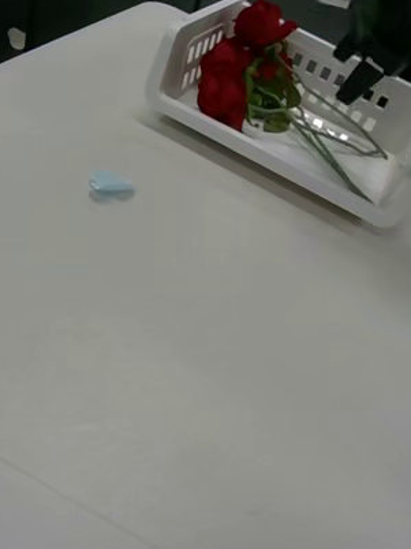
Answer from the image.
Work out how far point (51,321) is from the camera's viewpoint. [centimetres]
About 43.7cm.

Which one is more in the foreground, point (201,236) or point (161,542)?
Point (161,542).

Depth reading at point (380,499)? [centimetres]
About 41.7cm.

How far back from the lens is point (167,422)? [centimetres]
About 40.6cm.

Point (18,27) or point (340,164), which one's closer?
Point (340,164).

